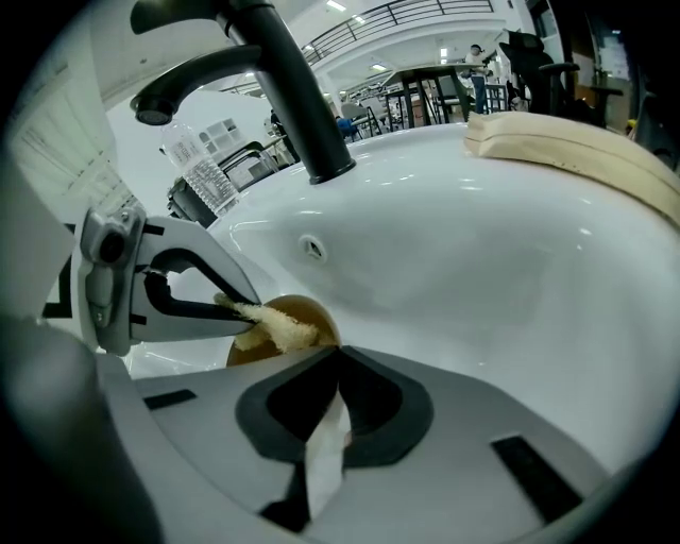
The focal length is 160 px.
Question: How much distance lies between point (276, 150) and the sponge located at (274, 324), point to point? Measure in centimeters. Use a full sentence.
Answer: Point (276, 150) and the sponge located at (274, 324) sit about 508.2cm from each other.

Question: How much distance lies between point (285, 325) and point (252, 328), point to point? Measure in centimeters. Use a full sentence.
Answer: Point (285, 325) and point (252, 328) sit about 3.7cm from each other.

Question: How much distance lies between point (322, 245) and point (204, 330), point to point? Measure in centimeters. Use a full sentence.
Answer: Point (322, 245) and point (204, 330) sit about 11.7cm from each other.

